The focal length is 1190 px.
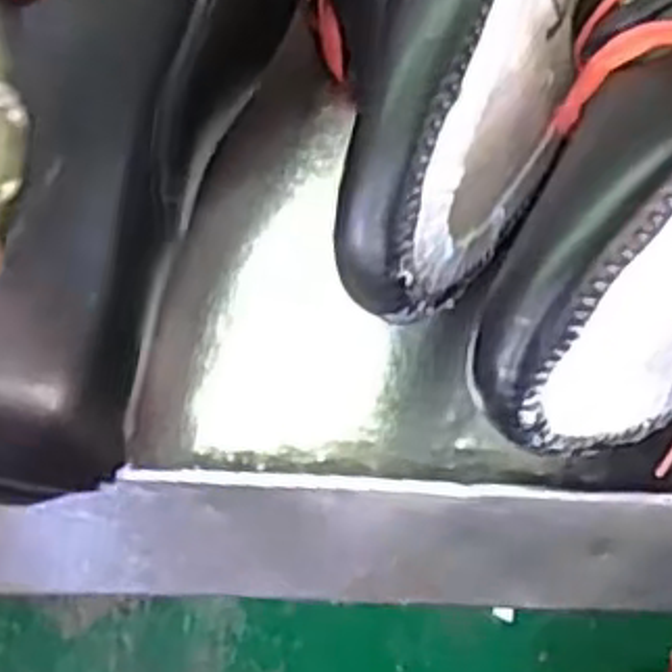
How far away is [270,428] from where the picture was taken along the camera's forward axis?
1.676ft

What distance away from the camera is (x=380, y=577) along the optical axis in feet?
1.255

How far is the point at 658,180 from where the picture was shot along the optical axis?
30.6cm

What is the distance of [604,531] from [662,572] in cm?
2.5

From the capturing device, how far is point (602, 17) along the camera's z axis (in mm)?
367

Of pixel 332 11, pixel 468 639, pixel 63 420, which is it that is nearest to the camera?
pixel 63 420

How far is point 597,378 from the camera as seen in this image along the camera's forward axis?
31.4cm

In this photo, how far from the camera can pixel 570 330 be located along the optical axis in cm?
30.3

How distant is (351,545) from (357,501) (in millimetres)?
15

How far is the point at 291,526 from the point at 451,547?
5.1cm

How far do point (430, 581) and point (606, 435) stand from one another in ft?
0.286

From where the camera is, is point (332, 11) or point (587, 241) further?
point (332, 11)

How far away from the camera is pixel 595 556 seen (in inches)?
14.38

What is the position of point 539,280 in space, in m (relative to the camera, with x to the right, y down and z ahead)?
(0.053, -0.014, 0.308)

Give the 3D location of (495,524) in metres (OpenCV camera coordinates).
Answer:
(0.049, 0.058, 0.365)

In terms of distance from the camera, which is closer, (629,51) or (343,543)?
(629,51)

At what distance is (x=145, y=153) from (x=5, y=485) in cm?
10.3

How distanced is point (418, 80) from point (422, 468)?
11.9 cm

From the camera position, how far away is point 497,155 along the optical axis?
1.154 feet

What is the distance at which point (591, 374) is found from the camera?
31.3 centimetres

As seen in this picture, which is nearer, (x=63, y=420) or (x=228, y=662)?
(x=63, y=420)

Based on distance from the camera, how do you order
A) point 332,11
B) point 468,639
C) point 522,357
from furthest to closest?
point 468,639 > point 332,11 > point 522,357

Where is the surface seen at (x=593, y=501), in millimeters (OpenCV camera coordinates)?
(78, 50, 357)
